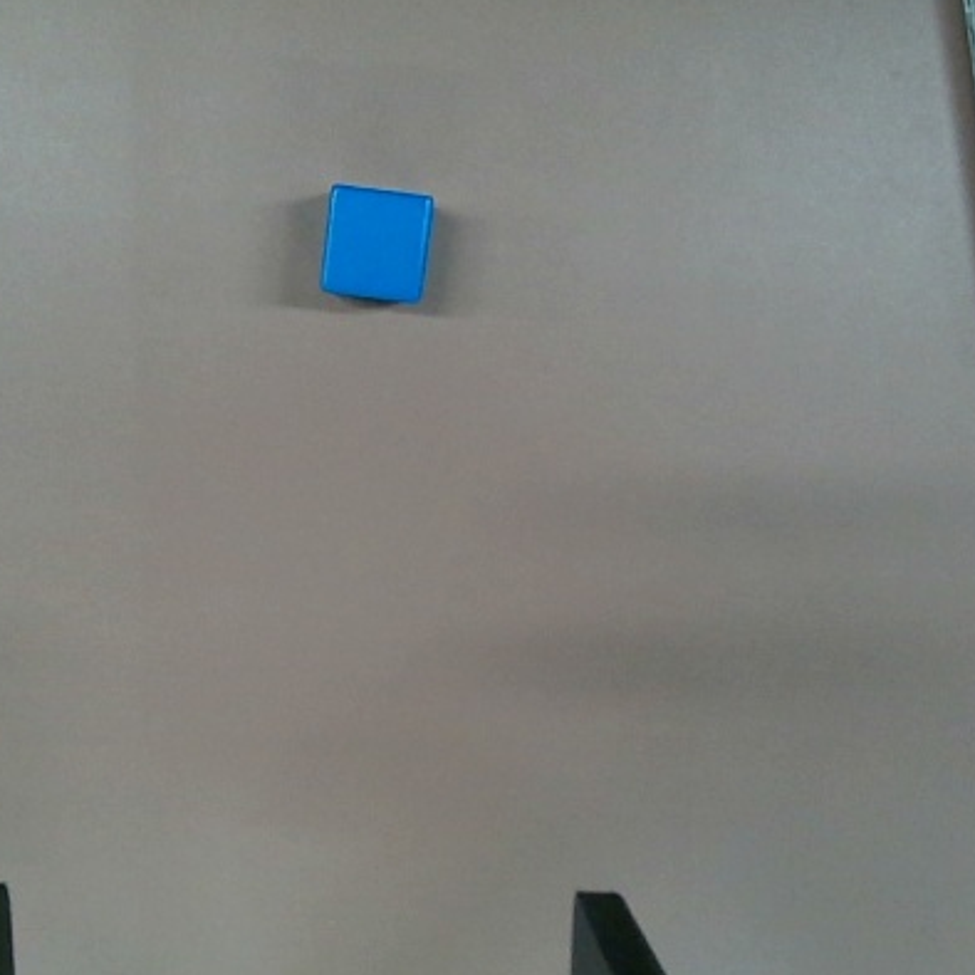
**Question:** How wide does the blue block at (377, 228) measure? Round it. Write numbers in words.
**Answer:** Five centimetres

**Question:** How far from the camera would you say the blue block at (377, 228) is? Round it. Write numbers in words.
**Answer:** Forty-six centimetres

